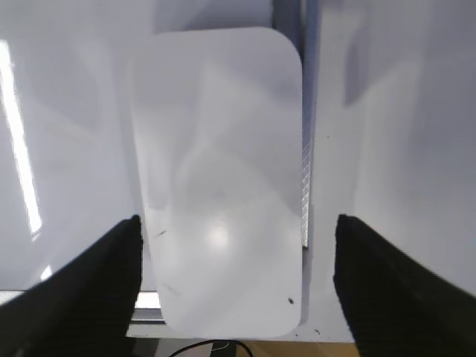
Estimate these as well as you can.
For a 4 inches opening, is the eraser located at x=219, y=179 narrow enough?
yes
